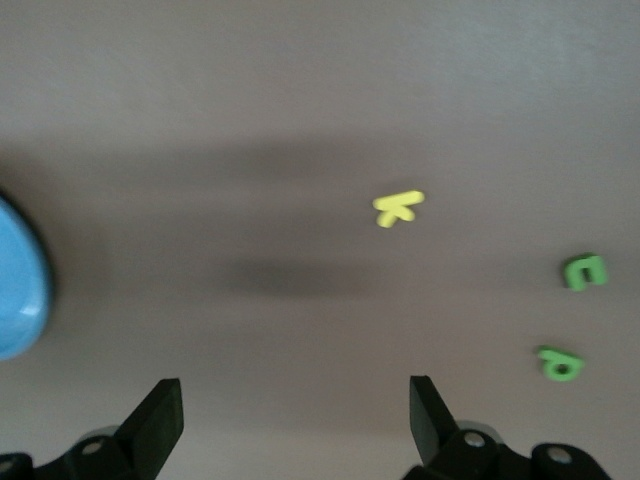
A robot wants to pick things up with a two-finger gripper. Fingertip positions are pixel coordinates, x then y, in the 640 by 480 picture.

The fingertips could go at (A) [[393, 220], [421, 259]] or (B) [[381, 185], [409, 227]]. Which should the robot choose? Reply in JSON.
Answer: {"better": "B", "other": "finger_hits_object"}

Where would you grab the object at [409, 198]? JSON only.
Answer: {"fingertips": [[392, 179], [405, 232]]}

